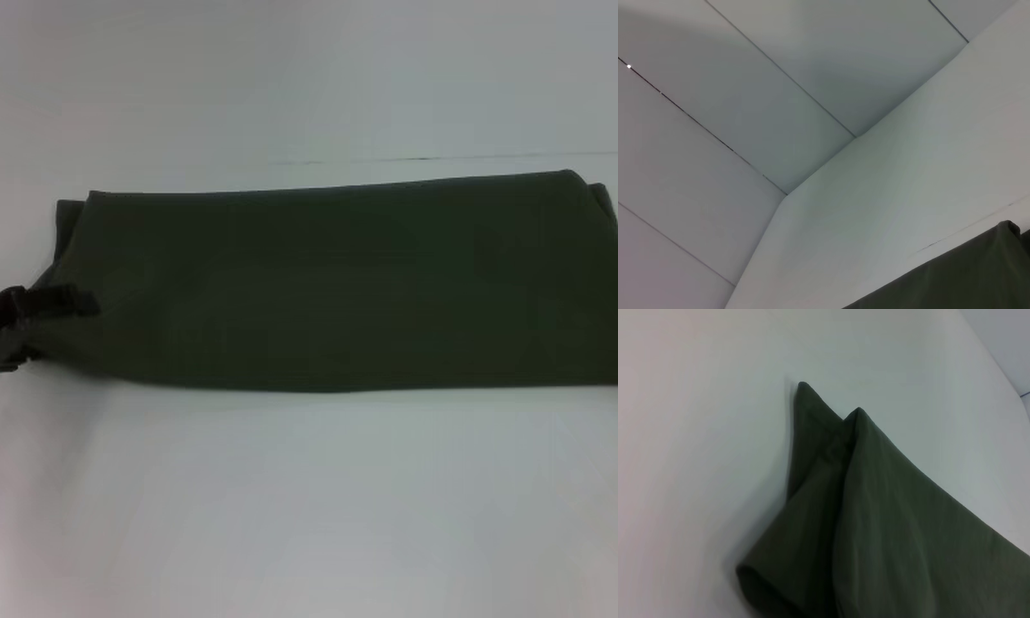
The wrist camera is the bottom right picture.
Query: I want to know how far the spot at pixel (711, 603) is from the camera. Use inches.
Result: Somewhere near 7.1 inches.
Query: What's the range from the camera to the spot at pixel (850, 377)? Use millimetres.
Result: Around 374 millimetres.
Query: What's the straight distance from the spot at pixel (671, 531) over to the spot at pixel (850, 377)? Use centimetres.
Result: About 24.6 centimetres, straight-line.
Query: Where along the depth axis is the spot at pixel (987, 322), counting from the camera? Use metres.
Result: About 0.942 metres.
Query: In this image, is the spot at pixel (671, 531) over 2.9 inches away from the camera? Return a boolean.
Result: True
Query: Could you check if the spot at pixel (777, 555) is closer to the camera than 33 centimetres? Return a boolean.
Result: True
